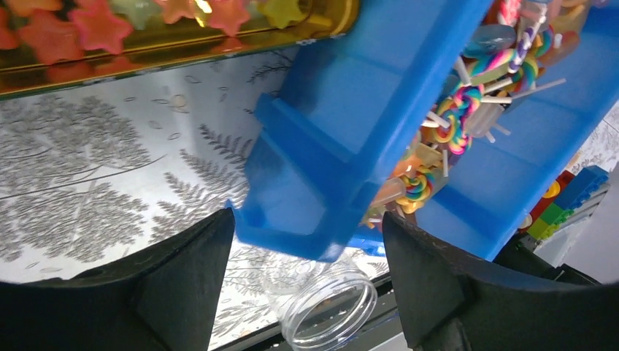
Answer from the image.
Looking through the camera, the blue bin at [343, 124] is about 13.1 cm away.
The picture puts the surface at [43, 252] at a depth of 18.2 cm.
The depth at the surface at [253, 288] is 28.3 cm.
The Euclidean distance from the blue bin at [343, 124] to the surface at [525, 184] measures 14.0 cm.
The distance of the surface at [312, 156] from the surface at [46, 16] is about 12.5 cm.
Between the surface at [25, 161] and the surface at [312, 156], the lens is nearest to the surface at [312, 156].
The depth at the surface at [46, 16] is 12.9 cm.
